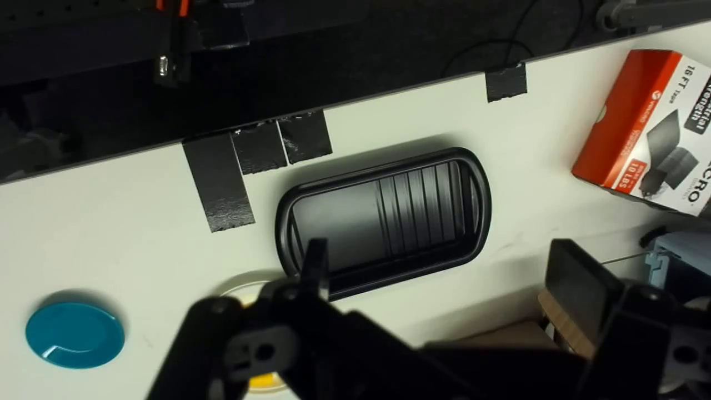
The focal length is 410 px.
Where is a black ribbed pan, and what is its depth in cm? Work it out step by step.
Position in the image: (356, 223)
Endpoints: (277, 252), (491, 200)
Size in pixels = sqrt((491 - 277)^2 + (252 - 200)^2) = 220 px
Physical size: about 25.6 cm
Distance from the camera = focal length * physical size / size in pixels = 410 * 25.6 / 220 = 47.7 cm
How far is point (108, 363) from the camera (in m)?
0.50
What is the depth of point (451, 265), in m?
0.51
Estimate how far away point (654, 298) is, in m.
0.11
